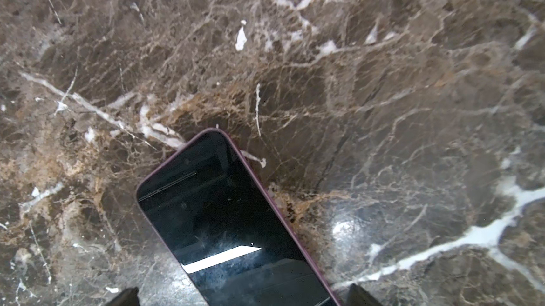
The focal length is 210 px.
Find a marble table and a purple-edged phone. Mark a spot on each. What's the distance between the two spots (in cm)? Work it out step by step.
Marble table: pixel (401, 103), depth ≈ 11.5 cm
Purple-edged phone: pixel (236, 246), depth ≈ 13.0 cm
Offset across the image ≈ 11.8 cm
Depth offset = 13.0 − 11.5 = 1.5 cm
Straight-line distance = √(offset across the image² + depth offset²) = √(11.8² + 1.5²) = 11.9 cm
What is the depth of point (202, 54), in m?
0.12
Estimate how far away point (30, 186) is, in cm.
15.3
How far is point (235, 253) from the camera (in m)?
0.13
